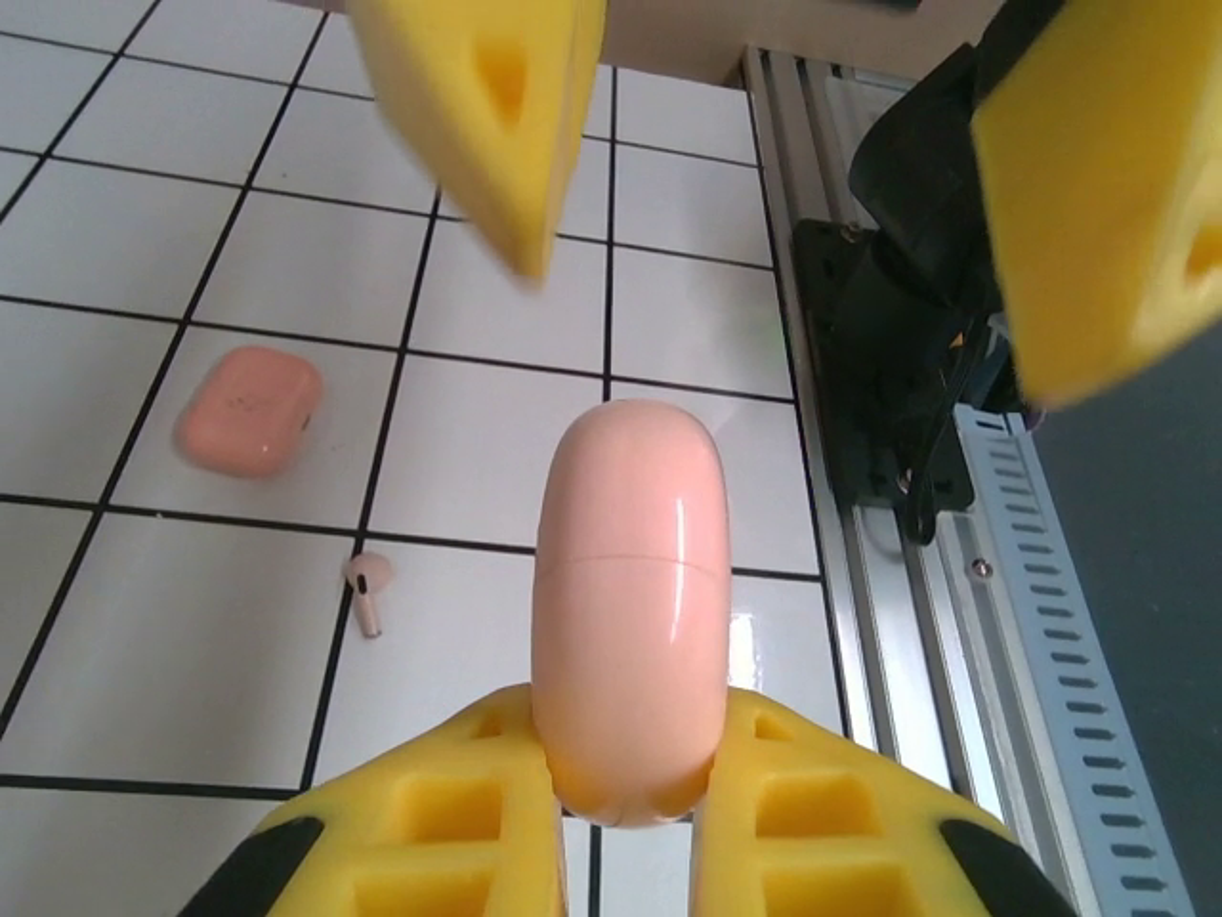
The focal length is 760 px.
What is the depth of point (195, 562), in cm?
28.8
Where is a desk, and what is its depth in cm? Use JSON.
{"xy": [172, 230], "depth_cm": 37.9}
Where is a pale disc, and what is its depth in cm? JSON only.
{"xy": [631, 593], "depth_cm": 6.9}
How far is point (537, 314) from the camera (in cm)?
39.1
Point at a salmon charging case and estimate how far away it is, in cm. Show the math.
Location: (249, 409)
Edge pixels: (222, 473), (275, 351)
Apparent size = √((275 - 222)² + (473 - 351)²) = 133 px
Physical size ≈ 5.8 cm
Depth = focal length × physical size / apparent size = 760 × 5.8 / 133 = 33.1 cm
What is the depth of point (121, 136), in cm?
40.9
